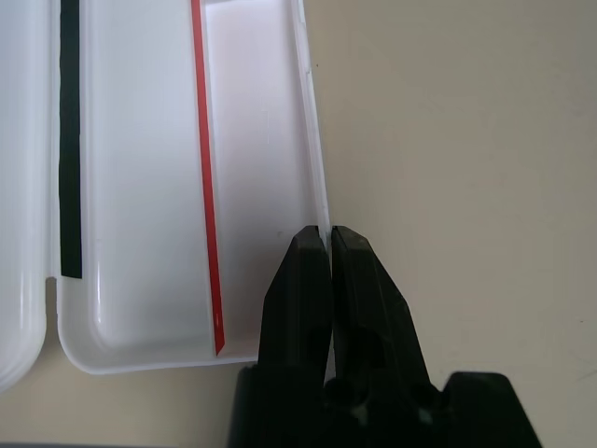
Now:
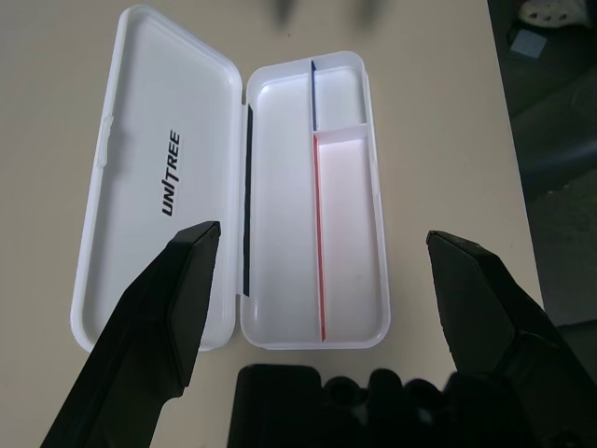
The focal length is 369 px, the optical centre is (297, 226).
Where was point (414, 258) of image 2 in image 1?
[514, 276]
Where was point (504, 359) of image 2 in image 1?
on the gripper
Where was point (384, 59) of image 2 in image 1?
out of view
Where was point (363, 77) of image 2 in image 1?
out of view
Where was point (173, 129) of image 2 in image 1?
out of view
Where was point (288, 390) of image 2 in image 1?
on the gripper
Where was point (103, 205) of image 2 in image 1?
out of view
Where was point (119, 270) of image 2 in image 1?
out of view
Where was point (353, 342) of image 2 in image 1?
hidden
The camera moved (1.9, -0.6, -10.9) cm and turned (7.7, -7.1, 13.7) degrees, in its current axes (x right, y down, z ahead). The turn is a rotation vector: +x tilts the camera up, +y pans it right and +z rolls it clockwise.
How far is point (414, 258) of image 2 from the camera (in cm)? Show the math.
In image 1: (514, 276)
Lens distortion: small
Corrected for the turn = (514, 276) rotated by (-7.7, 7.1, -13.7) degrees = (598, 269)
Parallax in x = 598 - 414 = 184 px
Pixels from centre = 598 - 297 = 301 px
Depth = (focal length · move right - pixels from centre · move ahead) / parallax = (369 · 1.9 - 301 · (-10.9)) / 184 = (701.1 - (-3280.9)) / 184 = 3982 / 184 = 21.6 cm
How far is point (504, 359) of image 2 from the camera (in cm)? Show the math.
In image 1: it moves with the camera, so can't triangulate
Depth by eye ≈ 7.7 cm
